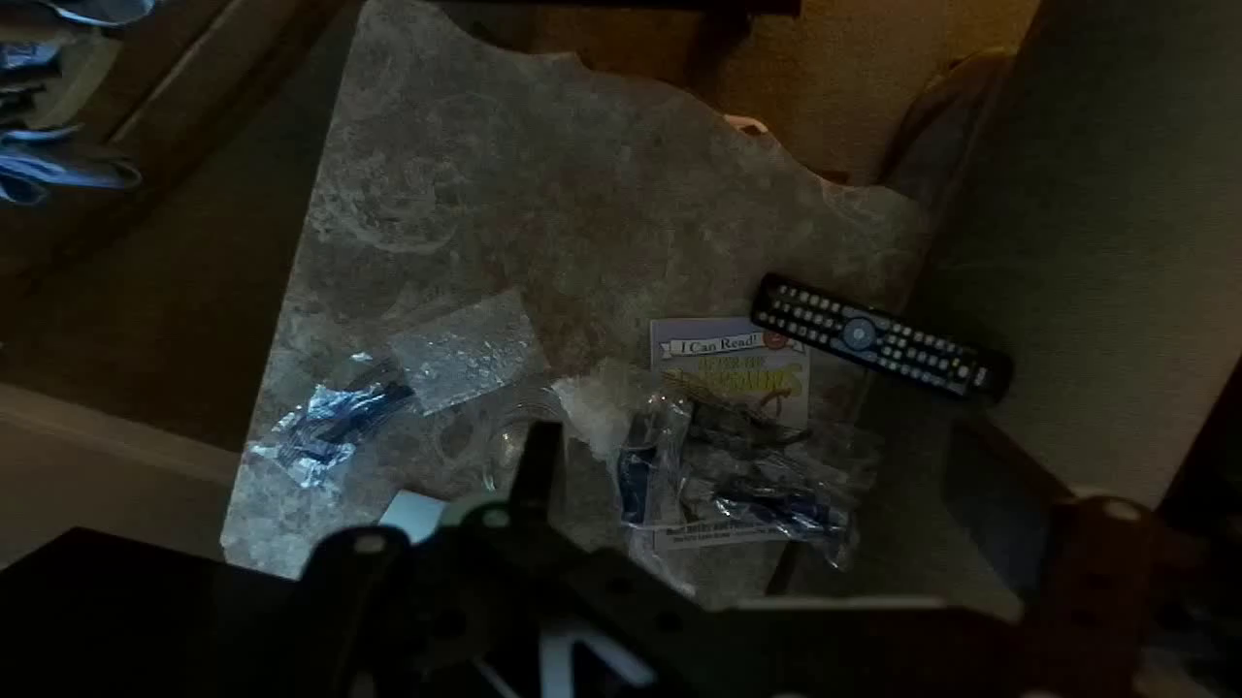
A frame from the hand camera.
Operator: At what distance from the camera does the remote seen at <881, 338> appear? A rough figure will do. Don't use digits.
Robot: five hundred eighty-three millimetres
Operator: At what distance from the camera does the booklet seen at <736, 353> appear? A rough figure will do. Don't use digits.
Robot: six hundred seventy-four millimetres
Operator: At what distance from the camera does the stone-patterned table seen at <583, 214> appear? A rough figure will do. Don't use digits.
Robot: six hundred forty-two millimetres
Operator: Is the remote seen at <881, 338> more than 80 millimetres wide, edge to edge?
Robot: no
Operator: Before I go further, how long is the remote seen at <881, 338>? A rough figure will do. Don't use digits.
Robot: two hundred sixteen millimetres
